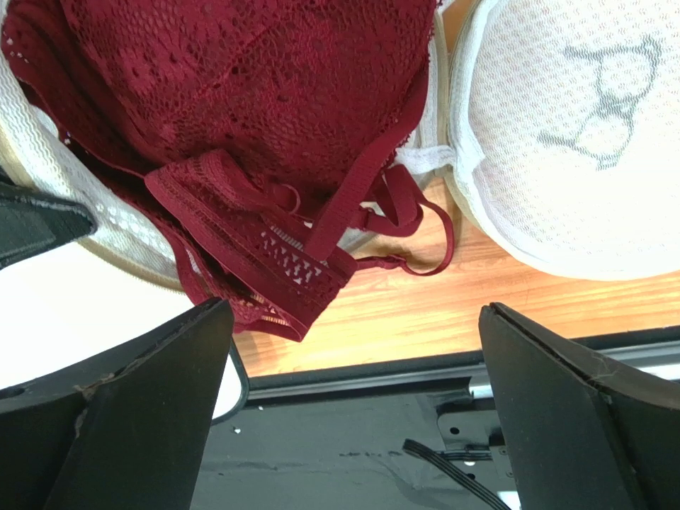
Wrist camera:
- In a horizontally flipped copy of this photo, which side of the round zippered lid at x=610, y=127 would the bra at x=258, y=95 be on: right or left?
A: right
B: left
- A
- Excluding the object nearer the right edge of the view, which one remains, the round zippered lid at x=610, y=127 or the bra at x=258, y=95?
A: the round zippered lid
B: the bra
- B
